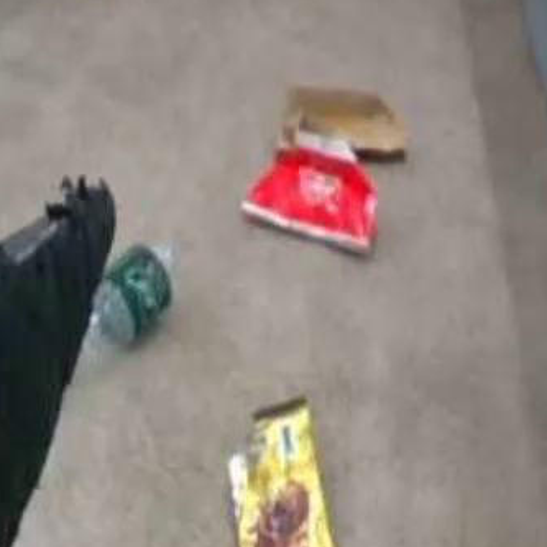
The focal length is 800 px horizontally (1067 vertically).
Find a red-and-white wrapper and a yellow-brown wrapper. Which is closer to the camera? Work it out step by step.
Red-and-white wrapper: at (314, 191), depth ≈ 99.1 cm
Yellow-brown wrapper: at (276, 482), depth ≈ 68.1 cm
Comparison: 68.1 < 99.1
Closer: yellow-brown wrapper
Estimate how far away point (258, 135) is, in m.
1.17
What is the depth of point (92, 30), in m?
1.39
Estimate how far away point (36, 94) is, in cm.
119.4
